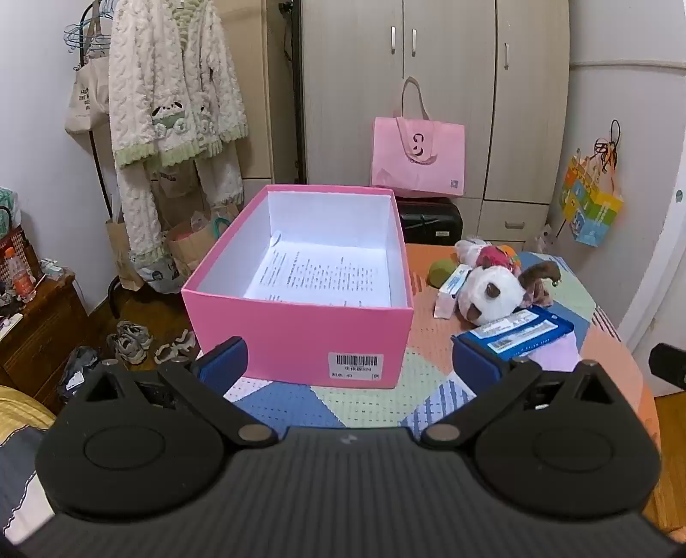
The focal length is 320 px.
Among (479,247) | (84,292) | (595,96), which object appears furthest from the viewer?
(84,292)

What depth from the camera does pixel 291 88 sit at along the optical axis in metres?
1.271

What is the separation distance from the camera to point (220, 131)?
1038 mm

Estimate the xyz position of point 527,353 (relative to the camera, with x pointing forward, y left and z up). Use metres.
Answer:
(0.301, -0.197, -0.096)

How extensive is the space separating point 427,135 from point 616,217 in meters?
0.708

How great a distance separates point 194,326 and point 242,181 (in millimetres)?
1168

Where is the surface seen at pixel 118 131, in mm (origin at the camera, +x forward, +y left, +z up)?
(656, 629, 367)

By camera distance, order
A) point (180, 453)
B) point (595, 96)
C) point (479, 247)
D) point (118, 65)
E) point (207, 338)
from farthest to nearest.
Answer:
1. point (595, 96)
2. point (118, 65)
3. point (479, 247)
4. point (207, 338)
5. point (180, 453)

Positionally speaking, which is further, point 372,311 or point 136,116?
point 136,116

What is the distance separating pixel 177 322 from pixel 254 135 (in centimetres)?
89.4

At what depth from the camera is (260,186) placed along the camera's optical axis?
52.69 inches

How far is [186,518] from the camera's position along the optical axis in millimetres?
34

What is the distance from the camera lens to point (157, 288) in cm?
122.6

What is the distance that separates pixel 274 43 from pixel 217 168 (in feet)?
1.902

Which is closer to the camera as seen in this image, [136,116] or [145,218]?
[136,116]

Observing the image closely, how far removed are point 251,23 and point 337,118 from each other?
0.553 m

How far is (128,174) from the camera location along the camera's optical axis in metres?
0.759

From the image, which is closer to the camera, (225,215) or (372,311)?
(372,311)

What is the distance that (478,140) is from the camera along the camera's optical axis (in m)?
1.085

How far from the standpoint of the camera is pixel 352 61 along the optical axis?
3.137 ft

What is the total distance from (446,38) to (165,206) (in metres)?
1.411

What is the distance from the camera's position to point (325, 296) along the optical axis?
43.4cm

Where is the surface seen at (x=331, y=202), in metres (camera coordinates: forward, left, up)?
(0.504, 0.024, 0.100)
